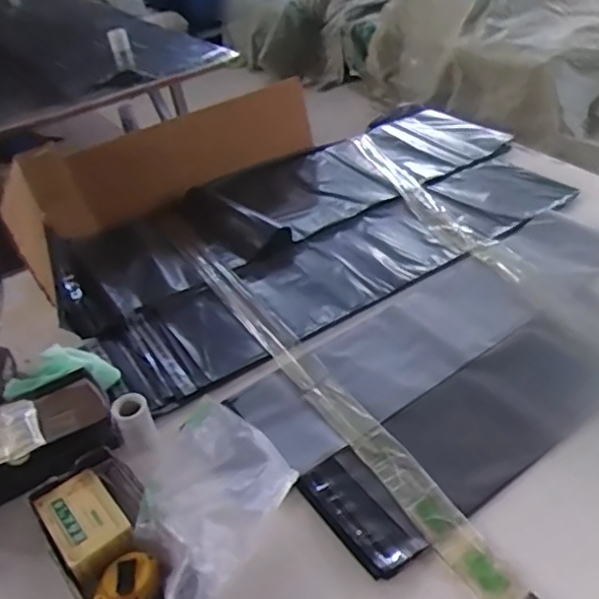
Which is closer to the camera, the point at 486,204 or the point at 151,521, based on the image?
the point at 151,521

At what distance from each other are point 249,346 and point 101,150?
1.573 ft

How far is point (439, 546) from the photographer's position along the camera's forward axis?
634mm

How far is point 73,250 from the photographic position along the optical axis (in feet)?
3.64

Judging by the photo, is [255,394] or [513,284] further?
[513,284]

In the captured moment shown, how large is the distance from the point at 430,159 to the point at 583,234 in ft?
1.26

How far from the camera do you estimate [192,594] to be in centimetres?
56.4

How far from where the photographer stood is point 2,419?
757 millimetres

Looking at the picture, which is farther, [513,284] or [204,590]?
[513,284]

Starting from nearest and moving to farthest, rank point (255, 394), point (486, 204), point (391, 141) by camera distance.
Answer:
point (255, 394) → point (486, 204) → point (391, 141)

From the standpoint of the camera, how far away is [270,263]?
1.05 m

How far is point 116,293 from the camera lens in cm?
100.1

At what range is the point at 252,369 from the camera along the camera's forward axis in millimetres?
867

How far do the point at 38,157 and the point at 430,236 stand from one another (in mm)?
677

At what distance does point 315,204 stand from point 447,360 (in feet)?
1.49

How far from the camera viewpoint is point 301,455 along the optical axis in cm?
73.0

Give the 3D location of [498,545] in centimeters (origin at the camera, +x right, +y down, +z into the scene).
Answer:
(20.2, 25.0, 62.7)

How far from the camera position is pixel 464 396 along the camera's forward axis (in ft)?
2.57

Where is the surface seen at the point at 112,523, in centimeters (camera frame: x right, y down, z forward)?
(-19.4, 23.2, 64.2)

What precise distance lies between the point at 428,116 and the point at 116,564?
117.4cm

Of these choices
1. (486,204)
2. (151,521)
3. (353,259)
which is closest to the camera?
(151,521)

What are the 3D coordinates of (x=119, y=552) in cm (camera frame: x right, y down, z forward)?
(-18.3, 25.7, 62.8)

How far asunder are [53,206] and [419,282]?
65.5 centimetres
